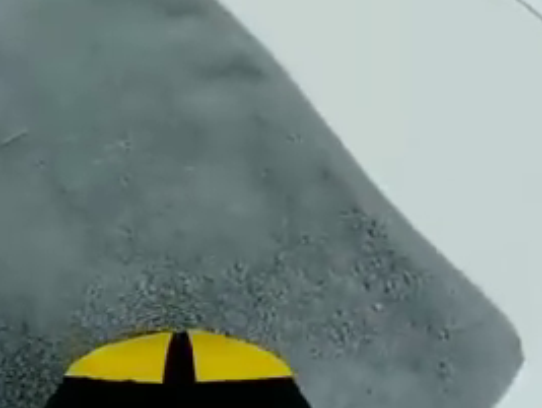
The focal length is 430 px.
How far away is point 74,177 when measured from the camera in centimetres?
13.9

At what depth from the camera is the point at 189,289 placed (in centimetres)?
13.0

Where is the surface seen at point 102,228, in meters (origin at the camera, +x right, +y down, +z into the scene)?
(-0.054, 0.009, 0.133)

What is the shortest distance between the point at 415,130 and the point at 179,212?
0.100m

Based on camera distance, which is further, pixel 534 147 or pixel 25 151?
pixel 534 147

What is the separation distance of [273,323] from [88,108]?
0.104 m

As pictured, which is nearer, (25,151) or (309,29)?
(25,151)

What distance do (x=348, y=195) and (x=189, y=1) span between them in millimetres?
113

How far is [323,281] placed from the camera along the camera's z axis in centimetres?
13.7

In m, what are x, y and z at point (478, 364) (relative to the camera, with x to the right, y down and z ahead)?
(0.076, 0.058, 0.133)

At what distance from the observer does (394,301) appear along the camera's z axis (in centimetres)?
13.7

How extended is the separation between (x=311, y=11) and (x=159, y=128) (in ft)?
0.309

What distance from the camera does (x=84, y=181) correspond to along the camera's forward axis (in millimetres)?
139

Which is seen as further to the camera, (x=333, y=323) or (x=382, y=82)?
(x=382, y=82)

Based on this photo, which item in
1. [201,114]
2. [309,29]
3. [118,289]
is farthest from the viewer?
[309,29]

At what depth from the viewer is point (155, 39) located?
0.169 m

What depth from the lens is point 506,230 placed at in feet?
0.522

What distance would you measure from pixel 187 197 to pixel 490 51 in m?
0.172

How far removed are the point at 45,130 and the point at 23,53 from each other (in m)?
0.045

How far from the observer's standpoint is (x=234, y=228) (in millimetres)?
140

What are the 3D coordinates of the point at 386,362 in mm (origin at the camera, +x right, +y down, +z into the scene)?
(39, 51, 128)

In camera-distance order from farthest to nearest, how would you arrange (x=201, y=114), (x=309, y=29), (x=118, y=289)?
(x=309, y=29)
(x=201, y=114)
(x=118, y=289)

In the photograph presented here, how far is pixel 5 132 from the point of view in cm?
14.0
